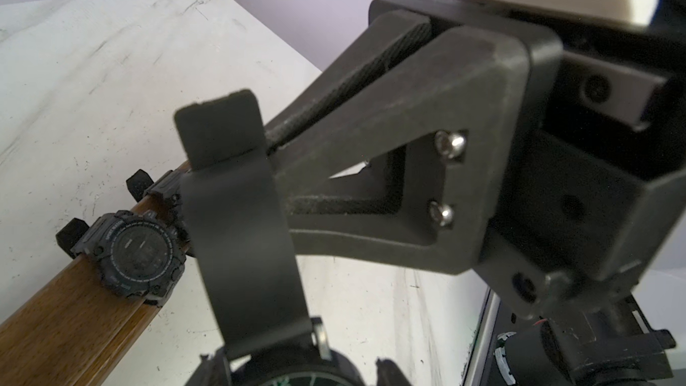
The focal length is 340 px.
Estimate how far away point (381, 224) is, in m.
0.108
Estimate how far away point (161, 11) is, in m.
0.571
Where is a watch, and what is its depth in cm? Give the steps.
Pixel: (130, 244)
Edges: (94, 222), (175, 283)
Size in pixels = sqrt((175 - 94)^2 + (283 - 222)^2) = 101 px
Real size ≈ 6.4 cm
Distance from the camera = focal length * real size / size in pixels = 340 * 6.4 / 101 = 21.5 cm
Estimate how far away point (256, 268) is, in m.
0.074
